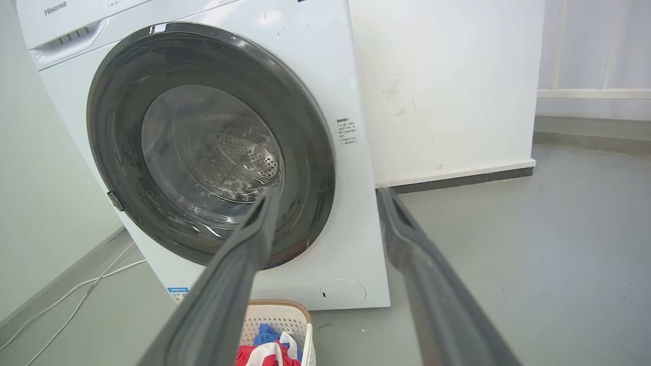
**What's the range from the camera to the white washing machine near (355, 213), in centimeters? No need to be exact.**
52 cm.

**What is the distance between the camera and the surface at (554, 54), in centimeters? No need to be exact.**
121 cm.

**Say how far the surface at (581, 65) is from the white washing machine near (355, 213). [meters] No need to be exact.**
1.50 m.

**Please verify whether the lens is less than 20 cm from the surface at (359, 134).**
No.

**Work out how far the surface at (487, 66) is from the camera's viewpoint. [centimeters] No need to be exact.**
89 cm.

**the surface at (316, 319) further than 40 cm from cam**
Yes.

